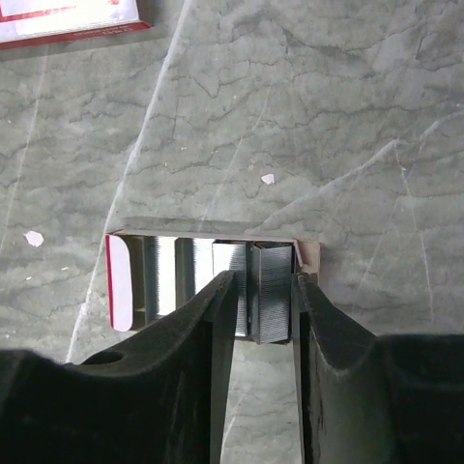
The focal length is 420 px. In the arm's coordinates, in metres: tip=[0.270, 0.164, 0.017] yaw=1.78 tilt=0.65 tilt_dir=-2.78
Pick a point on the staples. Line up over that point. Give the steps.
Staples: at (269, 264)
Going straight down, the gripper lands at: (266, 278)
Gap right in the image ~ 0.001 m
Gap up in the image ~ 0.005 m
Image right, in the arm's axes = (cos(yaw), sin(yaw)) = (cos(1.78), sin(1.78)) = (-0.208, 0.978)
Image up, in the arm's axes = (-sin(yaw), cos(yaw)) = (-0.978, -0.208)
Move = gap right * image right + gap up * image up = 0.001 * (-0.208, 0.978) + 0.005 * (-0.978, -0.208) = (-0.005, 0.000) m
New position = tip + move = (0.270, 0.164) + (-0.005, 0.000) = (0.265, 0.164) m
Distance to move = sqrt((-0.005)**2 + 0.000**2) = 0.005 m
Already lined up (within 0.02 m)? 0.005 < 0.02, so yes
